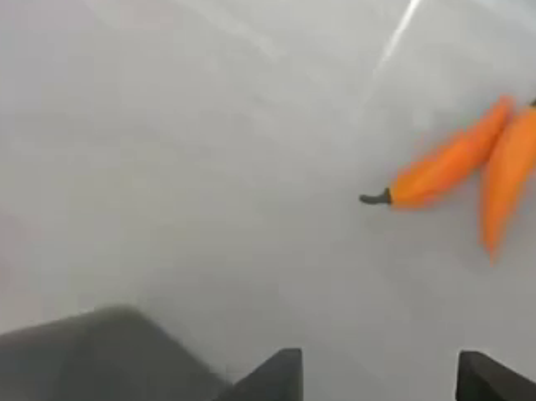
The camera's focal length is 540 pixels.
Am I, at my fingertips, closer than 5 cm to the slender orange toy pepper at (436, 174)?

No

